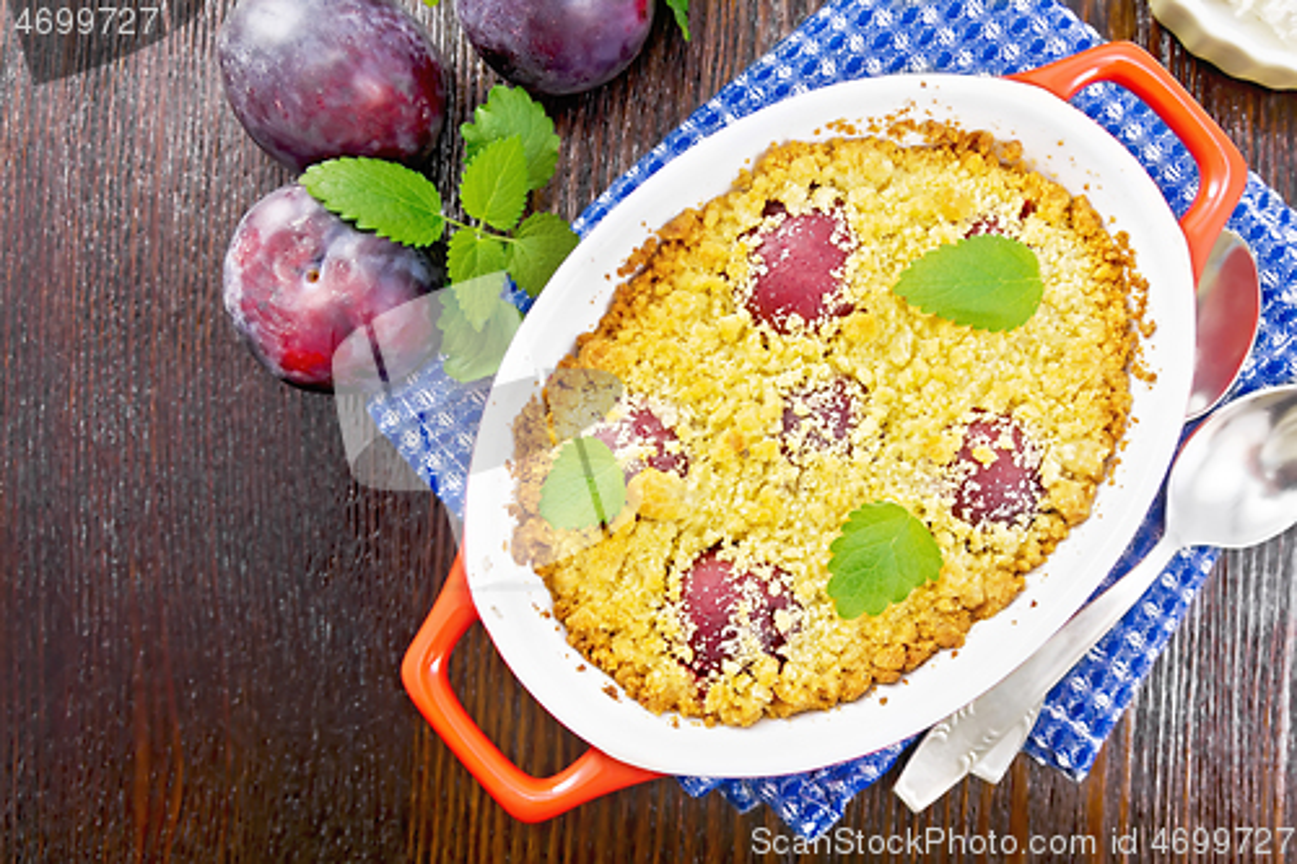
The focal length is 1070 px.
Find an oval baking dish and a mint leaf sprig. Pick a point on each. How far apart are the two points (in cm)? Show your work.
Oval baking dish: at (994, 636), depth ≈ 26.0 cm
Mint leaf sprig: at (475, 240), depth ≈ 27.6 cm
Gap across the image ≈ 16.2 cm
Depth gap = 27.6 − 26.0 = 1.6 cm
Distance = √(gap across the image² + depth gap²) = √(16.2² + 1.6²) = 16.3 cm
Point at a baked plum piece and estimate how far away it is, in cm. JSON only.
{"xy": [730, 611], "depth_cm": 26.1}
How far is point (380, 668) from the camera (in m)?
0.316
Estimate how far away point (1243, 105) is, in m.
0.293
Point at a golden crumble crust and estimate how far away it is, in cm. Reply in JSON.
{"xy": [885, 447], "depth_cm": 26.7}
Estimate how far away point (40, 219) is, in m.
0.324
